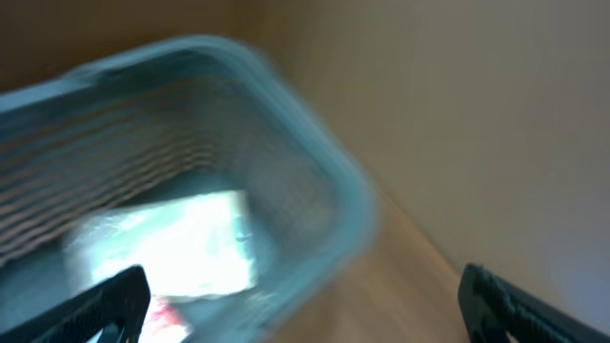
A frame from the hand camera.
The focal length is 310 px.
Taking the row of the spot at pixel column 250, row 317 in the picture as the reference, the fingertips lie above it.
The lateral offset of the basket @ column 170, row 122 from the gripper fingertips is 179 millimeters to the left.
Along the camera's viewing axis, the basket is 406 millimeters out.
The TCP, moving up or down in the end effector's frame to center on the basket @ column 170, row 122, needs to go 48 millimeters down.
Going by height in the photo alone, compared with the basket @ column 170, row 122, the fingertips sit lower.
